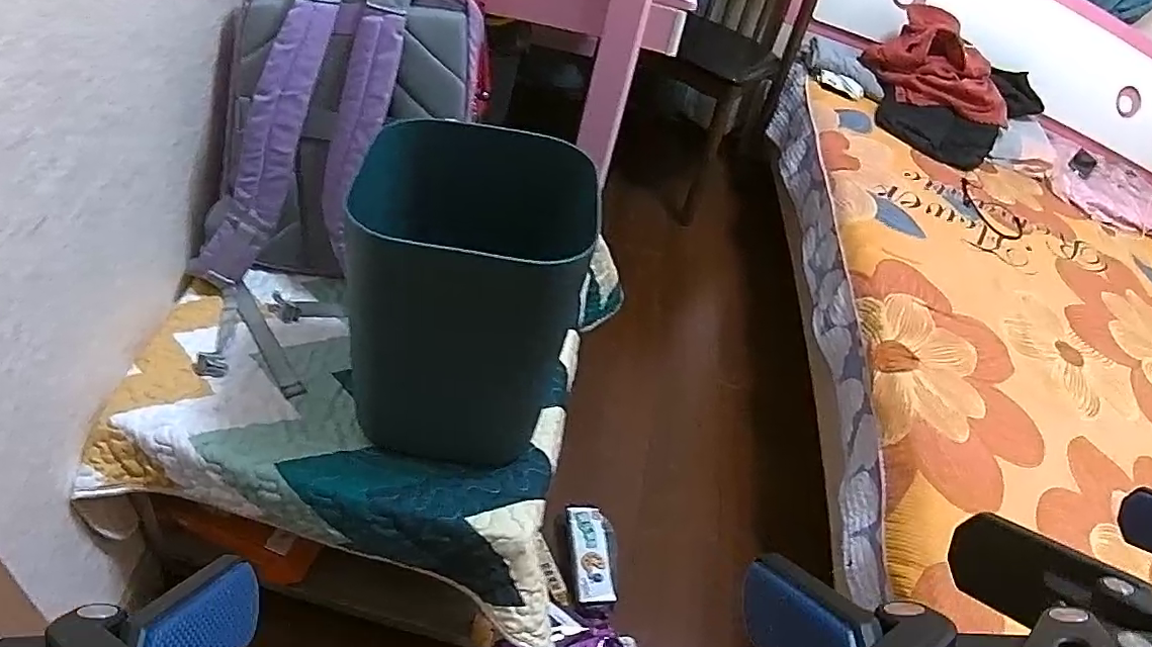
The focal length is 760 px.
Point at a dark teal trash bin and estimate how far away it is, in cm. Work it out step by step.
Pixel: (472, 225)
Endpoints: (434, 459), (487, 126)
Size in the image = √((487 - 434)² + (459 - 126)²) = 337 px
Actual size ≈ 34.3 cm
Depth = focal length × actual size / size in the image = 760 × 34.3 / 337 = 77.4 cm
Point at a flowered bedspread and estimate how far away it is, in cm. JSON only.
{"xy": [1035, 376], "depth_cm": 102.2}
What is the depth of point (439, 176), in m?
0.766
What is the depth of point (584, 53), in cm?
207.0
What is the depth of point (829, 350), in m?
1.184
